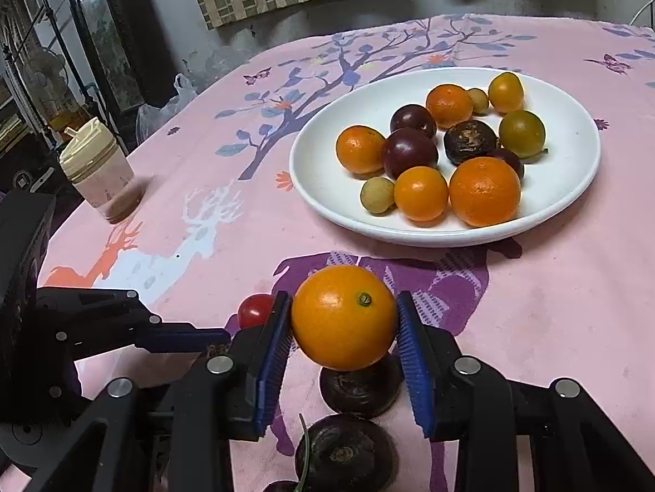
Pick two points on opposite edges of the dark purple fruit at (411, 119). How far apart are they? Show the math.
Actual span ≈ 3.6 cm
Edge pixels: (392, 116), (435, 123)
Apparent span = √((435 − 392)² + (123 − 116)²) = 44 px
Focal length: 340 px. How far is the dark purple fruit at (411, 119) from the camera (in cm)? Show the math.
Distance from the camera = focal length × actual span / apparent span = 340 × 3.6 / 44 = 27.8 cm
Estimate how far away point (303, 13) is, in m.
1.113
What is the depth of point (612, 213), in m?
0.181
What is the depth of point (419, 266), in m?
0.206
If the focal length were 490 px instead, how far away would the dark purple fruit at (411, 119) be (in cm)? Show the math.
Distance from the camera = focal length × actual span / apparent span = 490 × 3.6 / 44 = 40.1 cm
